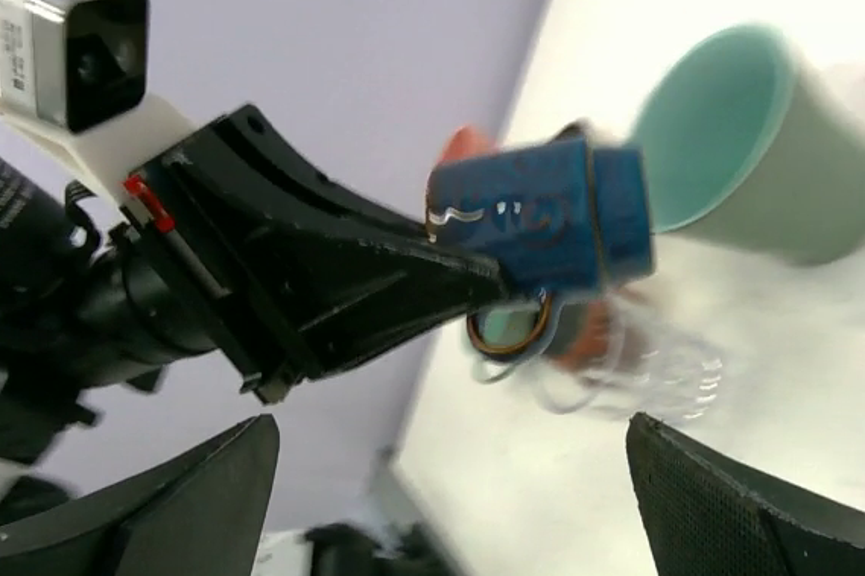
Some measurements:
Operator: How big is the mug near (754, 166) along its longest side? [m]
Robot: 0.13 m
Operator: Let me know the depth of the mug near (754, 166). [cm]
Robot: 26 cm
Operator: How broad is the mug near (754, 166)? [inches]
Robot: 4 in
